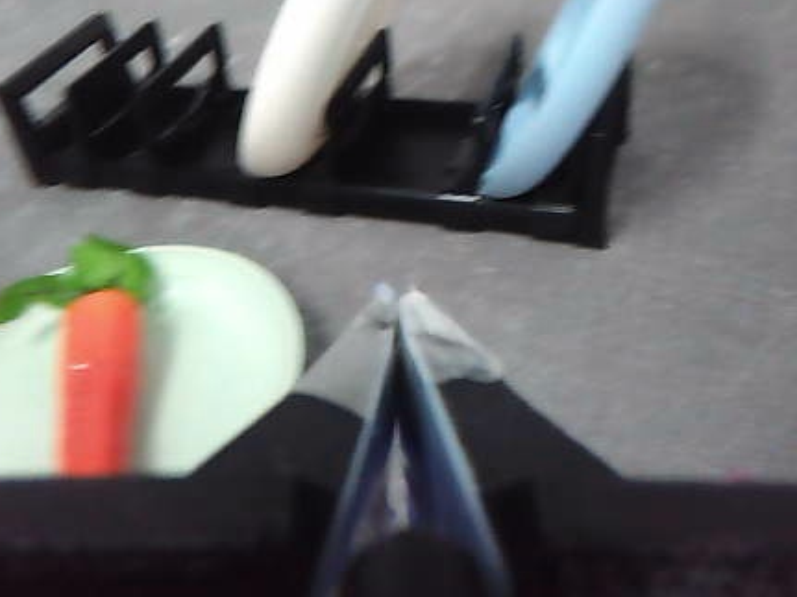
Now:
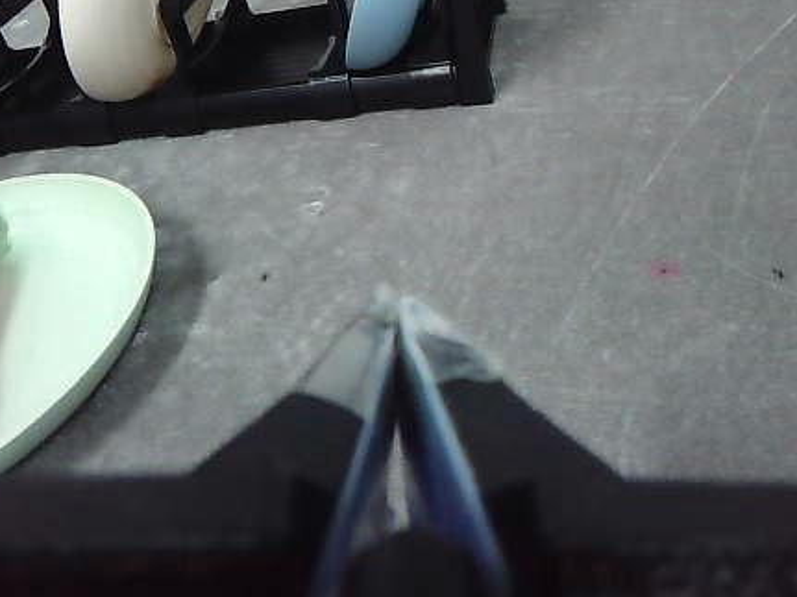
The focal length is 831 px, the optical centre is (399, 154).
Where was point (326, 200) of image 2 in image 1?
hidden
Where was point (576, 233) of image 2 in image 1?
[667, 419]
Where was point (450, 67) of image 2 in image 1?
[573, 210]
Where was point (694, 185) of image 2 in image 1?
[780, 395]
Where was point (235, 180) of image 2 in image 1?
[365, 277]
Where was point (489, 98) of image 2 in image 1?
[601, 244]
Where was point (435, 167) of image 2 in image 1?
[546, 310]
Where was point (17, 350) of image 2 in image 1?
[175, 417]
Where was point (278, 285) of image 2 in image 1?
hidden
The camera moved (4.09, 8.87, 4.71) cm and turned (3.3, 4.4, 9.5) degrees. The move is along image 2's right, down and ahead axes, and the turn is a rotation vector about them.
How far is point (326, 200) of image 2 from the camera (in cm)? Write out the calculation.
Match in image 1: hidden, so can't triangulate
Depth: about 38.2 cm
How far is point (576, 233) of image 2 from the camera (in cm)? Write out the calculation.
Match in image 1: (667, 419)
Lens distortion: small
With the camera's turn undone = (667, 419) rotated by (-3.3, -4.4, -9.5) degrees = (646, 423)
Parallax in y = 423 - 233 = 190 px
Pixels from centre = 423 - 154 = 269 px
Depth = (focal length * move down - pixels from centre * move ahead) / parallax = (831 * 8.87 - 269 * 4.71) / 190 = (7370.97 - 1266.99) / 190 = 6103.98 / 190 = 32.1 cm
